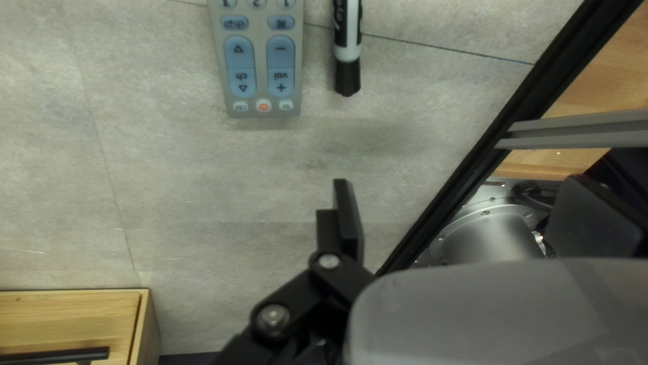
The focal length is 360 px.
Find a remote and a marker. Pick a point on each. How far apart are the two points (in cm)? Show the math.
Remote: pixel (257, 25), depth ≈ 18.6 cm
Marker: pixel (349, 38), depth ≈ 20.4 cm
Difference in the image plane ≈ 4.9 cm
Depth difference = 20.4 − 18.6 = 1.8 cm
Straight-line distance = √(difference in the image plane² + depth difference²) = √(4.9² + 1.8²) = 5.2 cm
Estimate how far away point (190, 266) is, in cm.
41.0
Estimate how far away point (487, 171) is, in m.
0.318
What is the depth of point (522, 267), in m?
0.081
